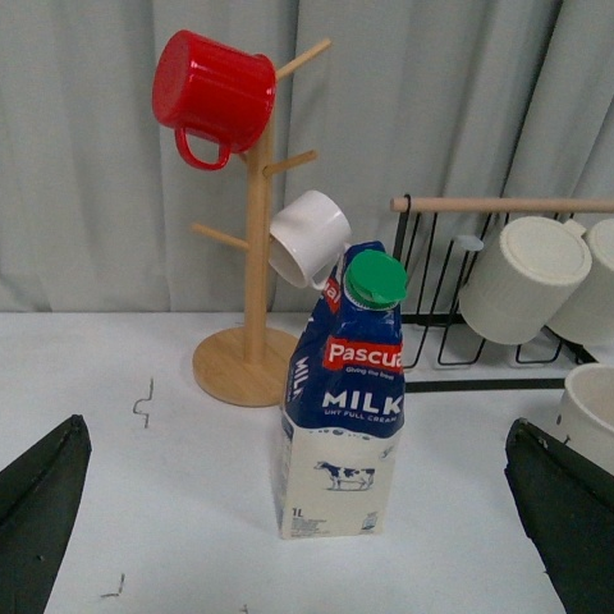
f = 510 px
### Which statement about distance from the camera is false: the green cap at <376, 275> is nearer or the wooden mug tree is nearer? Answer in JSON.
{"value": "the wooden mug tree is nearer"}

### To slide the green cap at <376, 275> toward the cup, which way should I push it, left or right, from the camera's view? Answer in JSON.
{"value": "left"}

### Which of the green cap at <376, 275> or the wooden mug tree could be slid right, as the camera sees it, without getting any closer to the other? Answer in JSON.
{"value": "the green cap"}

